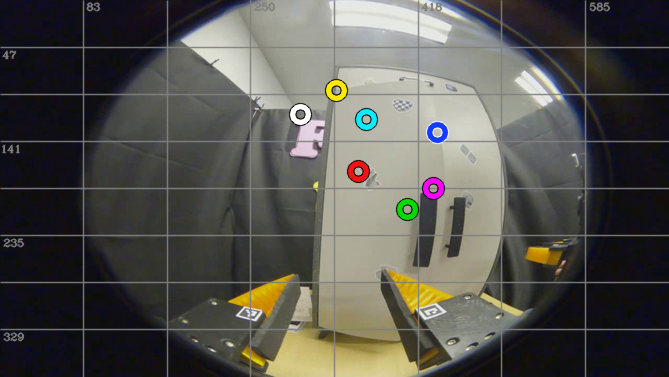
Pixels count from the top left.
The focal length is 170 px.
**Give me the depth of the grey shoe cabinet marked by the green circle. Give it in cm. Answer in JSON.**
{"value_cm": 30.9}

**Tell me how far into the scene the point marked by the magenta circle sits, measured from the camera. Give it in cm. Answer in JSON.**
{"value_cm": 29.9}

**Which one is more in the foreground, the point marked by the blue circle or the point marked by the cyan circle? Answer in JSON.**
{"value": "point marked by the blue circle"}

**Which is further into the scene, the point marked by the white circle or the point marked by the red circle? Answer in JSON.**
{"value": "point marked by the white circle"}

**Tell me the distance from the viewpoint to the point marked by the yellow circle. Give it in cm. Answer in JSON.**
{"value_cm": 42.0}

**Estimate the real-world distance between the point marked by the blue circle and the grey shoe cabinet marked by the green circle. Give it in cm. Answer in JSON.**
{"value_cm": 21.1}

